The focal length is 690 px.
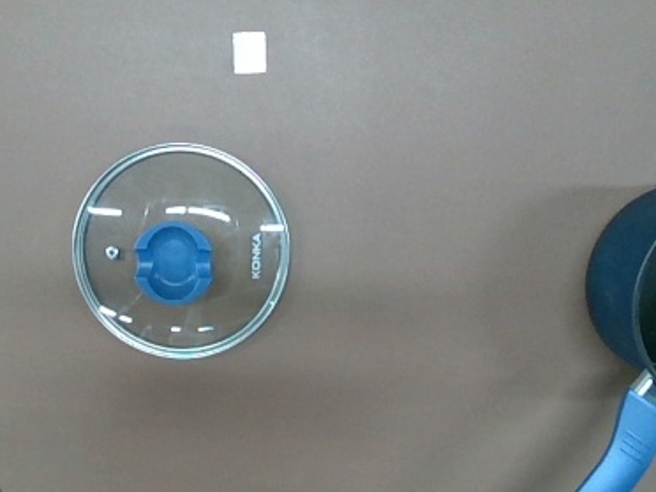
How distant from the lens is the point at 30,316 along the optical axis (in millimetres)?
529

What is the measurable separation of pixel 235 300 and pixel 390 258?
12.8 centimetres

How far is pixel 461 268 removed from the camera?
559mm

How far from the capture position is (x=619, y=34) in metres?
0.55

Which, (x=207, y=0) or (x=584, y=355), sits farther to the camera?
(x=584, y=355)

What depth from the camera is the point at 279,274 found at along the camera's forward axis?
21.35 inches

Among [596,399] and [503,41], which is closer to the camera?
[503,41]

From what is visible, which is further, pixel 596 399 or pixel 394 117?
pixel 596 399

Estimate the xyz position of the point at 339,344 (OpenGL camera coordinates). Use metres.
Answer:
(0.008, -0.080, -0.558)

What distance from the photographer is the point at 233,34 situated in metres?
0.52

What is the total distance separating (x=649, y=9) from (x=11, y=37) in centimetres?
48.7

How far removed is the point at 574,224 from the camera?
563mm

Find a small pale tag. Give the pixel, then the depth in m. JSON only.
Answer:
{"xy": [247, 53], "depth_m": 0.519}

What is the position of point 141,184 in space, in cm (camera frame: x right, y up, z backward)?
(-14.6, 4.9, -52.4)

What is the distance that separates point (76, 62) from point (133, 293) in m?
0.18

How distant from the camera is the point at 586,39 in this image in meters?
0.55

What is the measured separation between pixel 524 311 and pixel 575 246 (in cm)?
6.5

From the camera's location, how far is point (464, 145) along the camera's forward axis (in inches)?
21.50
